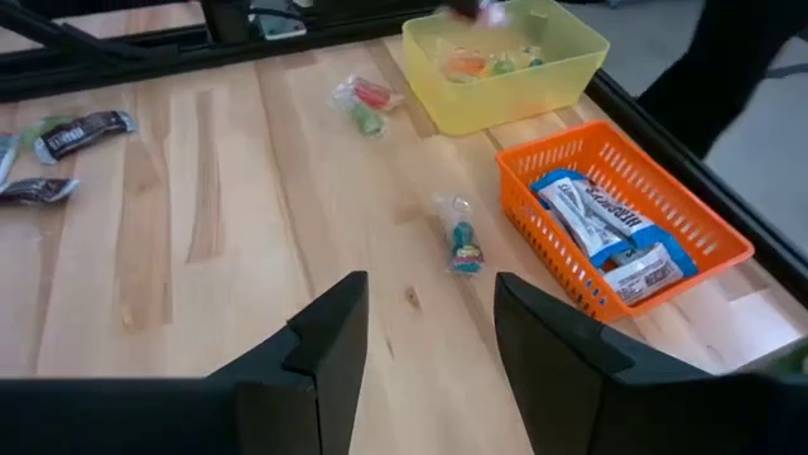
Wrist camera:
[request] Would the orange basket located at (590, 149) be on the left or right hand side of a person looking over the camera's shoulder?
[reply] right
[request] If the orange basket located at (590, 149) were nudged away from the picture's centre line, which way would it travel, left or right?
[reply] right
